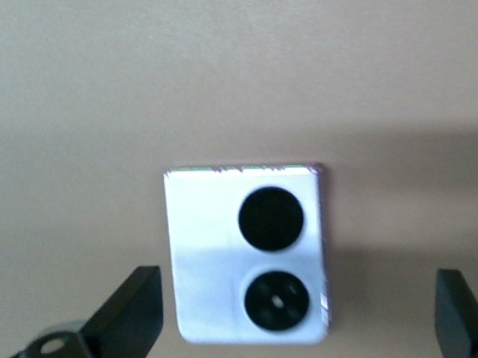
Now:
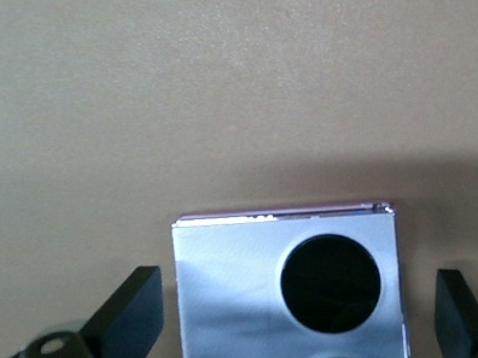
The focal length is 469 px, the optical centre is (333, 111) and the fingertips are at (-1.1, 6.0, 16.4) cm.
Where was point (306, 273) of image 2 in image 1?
[254, 210]
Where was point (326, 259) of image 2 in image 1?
[269, 203]
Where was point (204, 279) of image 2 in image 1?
[186, 214]
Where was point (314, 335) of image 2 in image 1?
[260, 253]
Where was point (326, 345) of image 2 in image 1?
[267, 259]
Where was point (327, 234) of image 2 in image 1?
[269, 186]
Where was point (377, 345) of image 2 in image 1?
[303, 263]
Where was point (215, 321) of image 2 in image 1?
[193, 243]
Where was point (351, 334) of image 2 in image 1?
[286, 255]
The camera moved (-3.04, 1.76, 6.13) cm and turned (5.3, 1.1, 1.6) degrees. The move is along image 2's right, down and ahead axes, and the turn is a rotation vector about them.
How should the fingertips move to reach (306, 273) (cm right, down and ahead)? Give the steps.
Match in image 1: (254, 210)
Lens distortion: small
Without the rotation = (254, 210) rotated by (-5.3, -1.1, -1.6) degrees = (246, 259)
Parallax in x = 246 - 306 = -60 px
Pixels from centre = 246 - 333 = -87 px
Depth = (focal length · move right - pixels from centre · move ahead) / parallax = (469 · (-3.04) - (-87) · 6.13) / (-60) = (-1425.76 - (-533.31)) / (-60) = -892.45 / (-60) = 14.9 cm
Right of the camera = (x - centre x) · depth / focal length = (306 - 333) · 14.9 / 469 = -0.9 cm
Down from the camera = (y - centre y) · depth / focal length = (273 - 111) · 14.9 / 469 = 5.1 cm
Offset = (right, down, depth) - fingertips = (-0.9, 5.1, 14.9) - (-1.1, 6.0, 16.4) = (0.2, -0.9, -1.5) cm
Would closing now pinch that exact spot? yes
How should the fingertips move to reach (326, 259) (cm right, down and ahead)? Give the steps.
Match in image 1: (269, 203)
Lens distortion: small
Without the rotation = (269, 203) rotated by (-5.3, -1.1, -1.6) degrees = (261, 251)
Parallax in x = 261 - 326 = -65 px
Pixels from centre = 261 - 333 = -72 px
Depth = (focal length · move right - pixels from centre · move ahead) / parallax = (469 · (-3.04) - (-72) · 6.13) / (-65) = (-1425.76 - (-441.36)) / (-65) = -984.4 / (-65) = 15.1 cm
Right of the camera = (x - centre x) · depth / focal length = (326 - 333) · 15.1 / 469 = -0.2 cm
Down from the camera = (y - centre y) · depth / focal length = (259 - 111) · 15.1 / 469 = 4.8 cm
Offset = (right, down, depth) - fingertips = (-0.2, 4.8, 15.1) - (-1.1, 6.0, 16.4) = (0.9, -1.2, -1.3) cm
Would closing now pinch that exact spot? maybe
